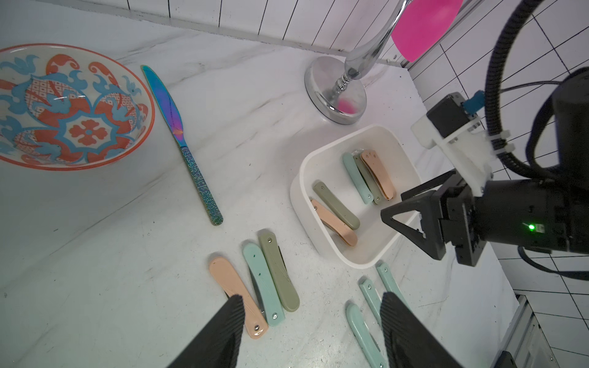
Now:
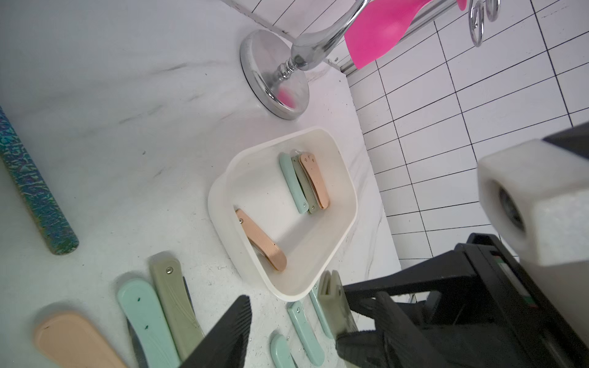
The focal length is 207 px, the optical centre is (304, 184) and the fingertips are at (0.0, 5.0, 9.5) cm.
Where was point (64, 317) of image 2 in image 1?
[221, 259]
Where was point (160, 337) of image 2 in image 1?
[267, 282]
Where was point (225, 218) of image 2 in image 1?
[303, 206]
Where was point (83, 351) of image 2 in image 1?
[230, 280]
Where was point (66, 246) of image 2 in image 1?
[218, 221]
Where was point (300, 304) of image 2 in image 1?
[371, 282]
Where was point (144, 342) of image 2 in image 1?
[259, 283]
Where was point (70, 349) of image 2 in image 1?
[224, 277]
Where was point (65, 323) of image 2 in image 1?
[221, 262]
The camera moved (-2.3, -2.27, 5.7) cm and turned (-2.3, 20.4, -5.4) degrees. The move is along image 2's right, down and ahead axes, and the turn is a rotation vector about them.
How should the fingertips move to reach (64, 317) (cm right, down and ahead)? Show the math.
Same point in image 1: (221, 259)
Lens distortion: small
Corrected for the turn = (221, 259) rotated by (2.3, -20.4, 5.4) degrees = (109, 254)
Disparity in y = 254 - 317 = -63 px
Pixels from centre = 254 - 184 = 70 px
Depth = (focal length · move down - pixels from centre · move ahead) / disparity = (207 · (-2.27) - 70 · 5.7) / (-63) = (-469.89 - 399) / (-63) = -868.89 / (-63) = 13.8 cm
Right of the camera ≈ -16.0 cm
Down from the camera ≈ 8.3 cm
Offset = (right, down, depth) - fingertips = (-16.0, 8.3, 13.8) - (0.0, 5.0, 9.5) = (-16.0, 3.3, 4.3) cm
Between the fingers? no
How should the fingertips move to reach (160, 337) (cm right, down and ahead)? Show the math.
Same point in image 1: (267, 282)
Lens distortion: small
Corrected for the turn = (267, 282) rotated by (2.3, -20.4, 5.4) degrees = (173, 278)
Disparity in y = 278 - 337 = -59 px
Pixels from centre = 278 - 184 = 94 px
Depth = (focal length · move down - pixels from centre · move ahead) / disparity = (207 · (-2.27) - 94 · 5.7) / (-59) = (-469.89 - 535.8) / (-59) = -1005.69 / (-59) = 17.0 cm
Right of the camera ≈ -11.9 cm
Down from the camera ≈ 11.7 cm
Offset = (right, down, depth) - fingertips = (-11.9, 11.7, 17.0) - (0.0, 5.0, 9.5) = (-11.9, 6.7, 7.5) cm
Between the fingers? no
